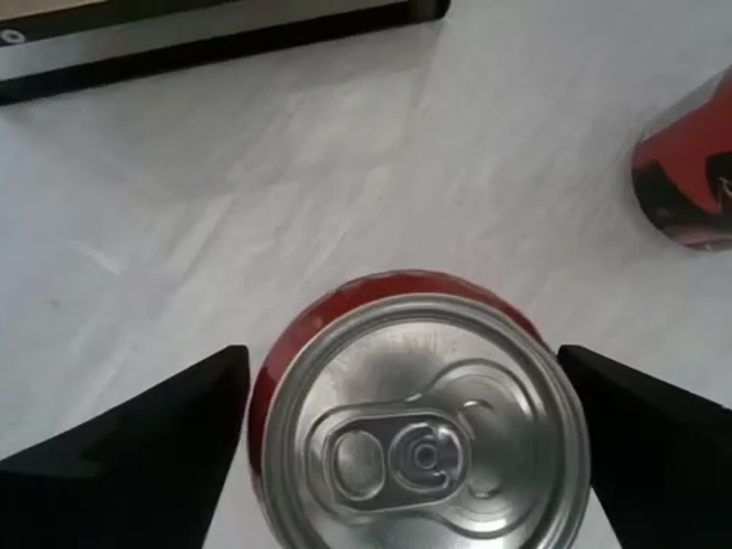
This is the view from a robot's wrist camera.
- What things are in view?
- A can between two dark gripper fingers, part of a red and black object, and the edge of a dark-sided box-like object on a white surface.
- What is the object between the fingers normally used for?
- It is normally used to hold a drink.
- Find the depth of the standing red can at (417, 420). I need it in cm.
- 7.7 centimeters
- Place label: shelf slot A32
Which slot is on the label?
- Slot A32
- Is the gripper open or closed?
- Partly open, around a can
